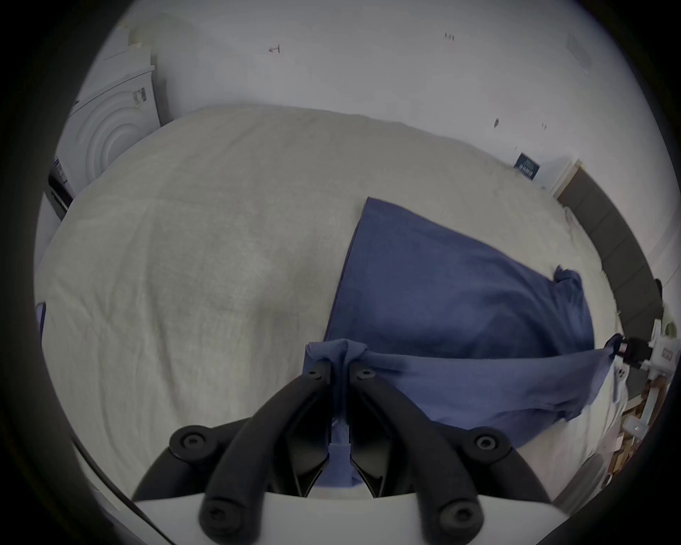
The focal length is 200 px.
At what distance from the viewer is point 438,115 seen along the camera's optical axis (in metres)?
0.599

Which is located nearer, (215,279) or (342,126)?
(215,279)

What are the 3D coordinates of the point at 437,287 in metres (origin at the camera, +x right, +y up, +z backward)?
(0.107, -0.015, -0.206)

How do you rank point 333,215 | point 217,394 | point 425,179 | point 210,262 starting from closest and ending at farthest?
point 217,394, point 210,262, point 333,215, point 425,179

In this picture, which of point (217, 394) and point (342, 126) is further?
point (342, 126)

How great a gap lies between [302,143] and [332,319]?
0.367 m

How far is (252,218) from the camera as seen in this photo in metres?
0.220

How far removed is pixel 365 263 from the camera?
0.681 ft

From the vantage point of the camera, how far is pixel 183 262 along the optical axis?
176mm

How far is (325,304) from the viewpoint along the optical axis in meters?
0.179

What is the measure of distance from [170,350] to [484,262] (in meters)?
0.381

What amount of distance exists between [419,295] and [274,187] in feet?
0.768

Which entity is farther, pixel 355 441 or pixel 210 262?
pixel 210 262

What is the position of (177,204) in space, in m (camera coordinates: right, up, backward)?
(-0.236, 0.099, -0.217)

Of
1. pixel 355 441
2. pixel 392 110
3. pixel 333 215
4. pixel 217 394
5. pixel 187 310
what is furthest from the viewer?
pixel 392 110

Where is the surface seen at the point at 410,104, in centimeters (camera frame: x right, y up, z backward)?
(28.1, 67.5, -58.8)

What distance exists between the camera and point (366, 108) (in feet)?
2.068

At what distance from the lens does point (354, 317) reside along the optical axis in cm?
17.6

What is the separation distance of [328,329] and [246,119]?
65.0 cm

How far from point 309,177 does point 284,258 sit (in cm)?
15.5

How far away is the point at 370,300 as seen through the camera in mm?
187

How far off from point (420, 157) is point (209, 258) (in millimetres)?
482

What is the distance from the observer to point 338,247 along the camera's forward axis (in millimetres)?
215
